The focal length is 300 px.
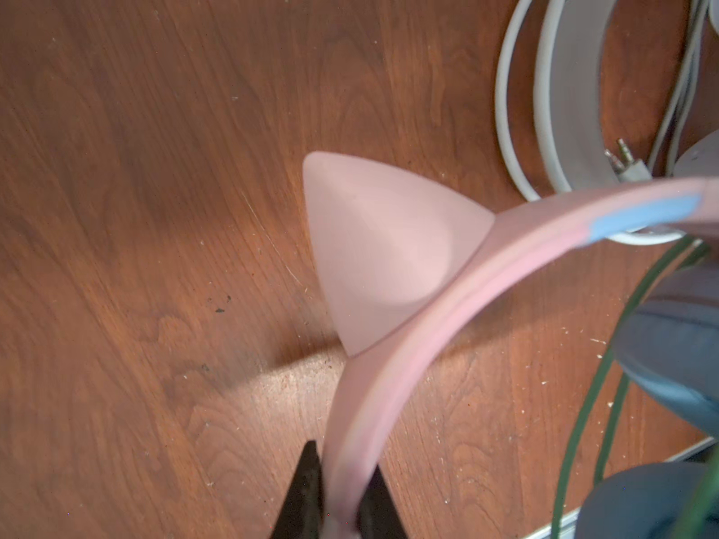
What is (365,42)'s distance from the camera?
16.3 centimetres

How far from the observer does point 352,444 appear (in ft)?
0.213

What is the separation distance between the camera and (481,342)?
230 millimetres

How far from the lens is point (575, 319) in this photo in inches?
9.98

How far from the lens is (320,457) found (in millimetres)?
81

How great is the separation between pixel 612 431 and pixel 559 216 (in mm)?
343

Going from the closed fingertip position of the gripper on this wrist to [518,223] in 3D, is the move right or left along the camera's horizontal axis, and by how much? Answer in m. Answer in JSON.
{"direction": "right", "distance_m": 0.041}

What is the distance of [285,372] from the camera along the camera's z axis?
0.188 m

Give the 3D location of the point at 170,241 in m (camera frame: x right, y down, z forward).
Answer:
(-0.099, -0.013, 0.153)

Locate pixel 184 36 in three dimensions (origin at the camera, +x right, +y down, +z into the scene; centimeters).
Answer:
(-8.1, -10.0, 13.8)

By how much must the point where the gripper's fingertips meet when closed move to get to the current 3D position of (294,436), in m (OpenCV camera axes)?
(-0.037, 0.051, 0.107)

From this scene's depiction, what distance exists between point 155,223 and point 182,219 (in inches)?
0.51

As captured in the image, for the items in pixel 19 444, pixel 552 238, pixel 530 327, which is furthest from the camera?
pixel 530 327

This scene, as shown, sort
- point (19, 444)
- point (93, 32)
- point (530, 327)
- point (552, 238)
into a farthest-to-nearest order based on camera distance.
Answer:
point (530, 327) > point (19, 444) > point (93, 32) > point (552, 238)

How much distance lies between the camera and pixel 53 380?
0.148 m

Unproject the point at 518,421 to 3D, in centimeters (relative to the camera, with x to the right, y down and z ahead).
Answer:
(13.2, 11.9, 26.1)

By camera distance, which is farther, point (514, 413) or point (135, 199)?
point (514, 413)

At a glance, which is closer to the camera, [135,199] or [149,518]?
[135,199]

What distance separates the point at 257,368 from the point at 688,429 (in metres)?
0.450

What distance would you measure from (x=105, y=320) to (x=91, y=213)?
2.05 inches

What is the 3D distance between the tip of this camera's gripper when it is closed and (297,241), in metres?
0.110

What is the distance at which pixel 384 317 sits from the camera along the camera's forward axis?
0.225ft

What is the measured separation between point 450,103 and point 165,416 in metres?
0.240

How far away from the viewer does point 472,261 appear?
0.214 feet

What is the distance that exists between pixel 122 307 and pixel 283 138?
0.392ft

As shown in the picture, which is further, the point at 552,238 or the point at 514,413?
the point at 514,413

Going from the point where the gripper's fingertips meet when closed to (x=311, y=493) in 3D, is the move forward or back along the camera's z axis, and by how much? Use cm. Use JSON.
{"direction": "back", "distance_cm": 2.3}
